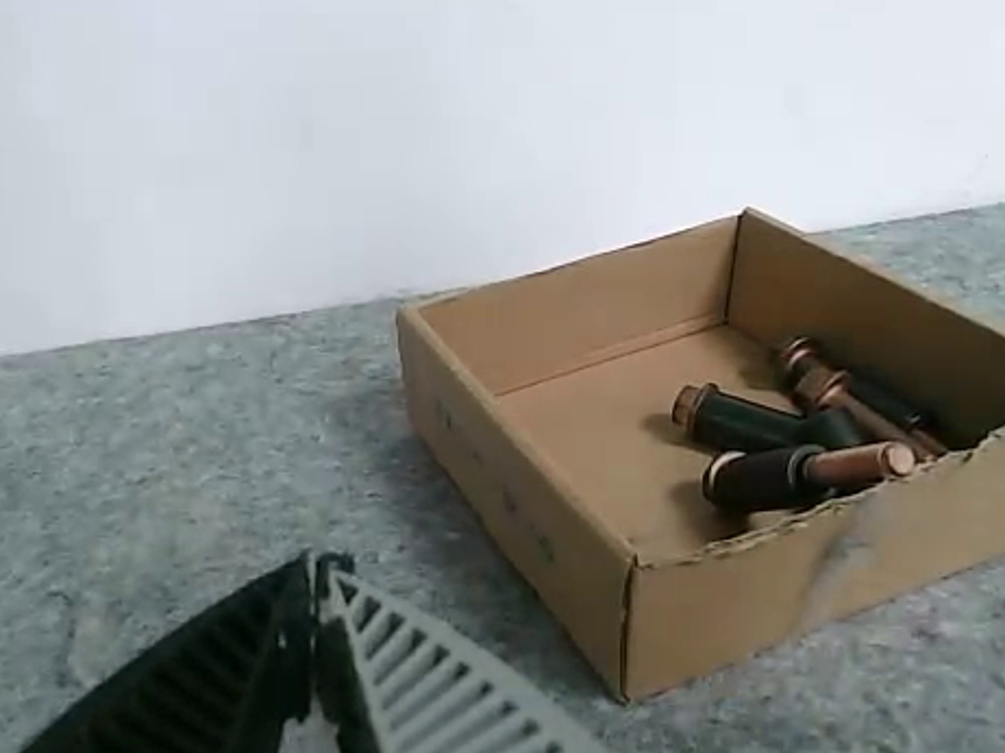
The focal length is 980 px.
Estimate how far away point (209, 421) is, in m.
0.398
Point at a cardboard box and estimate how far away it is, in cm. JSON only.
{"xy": [538, 486], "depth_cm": 26.1}
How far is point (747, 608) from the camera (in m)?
0.251
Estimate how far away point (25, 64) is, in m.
0.406
